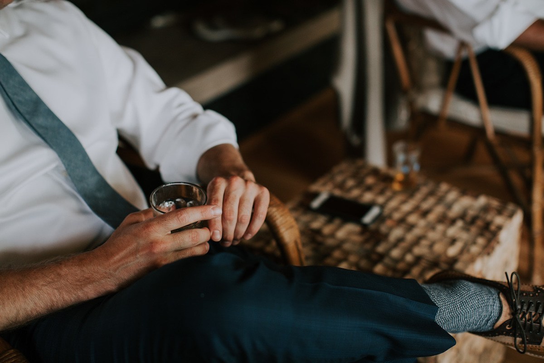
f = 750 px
distance from the smartphone on table near (345, 208) to the small glass with amber liquid near (405, 165) is roughly 0.19 meters
Along the camera's viewing axis, the smartphone on table is 1.27 meters out.
The depth at the small glass with amber liquid near (405, 165) is 1.39 meters.
The camera's distance to pixel (490, 113) comes out to 1.43 meters.
Between pixel (12, 255) and pixel (143, 140), the nearer to the camera turns out to be pixel (12, 255).
The segment joining pixel (143, 140) and pixel (12, 255) has a length of 0.28 meters.
Pixel (13, 177) appears at a camera distance of 1.01 meters.
Between pixel (13, 177) and pixel (490, 113), the distance is 0.88 meters.
